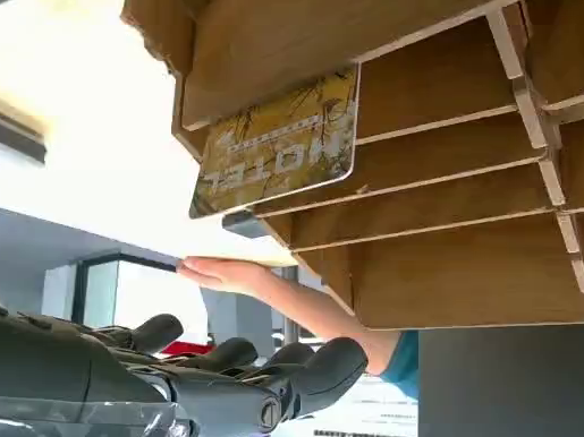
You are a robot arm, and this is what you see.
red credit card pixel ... not found
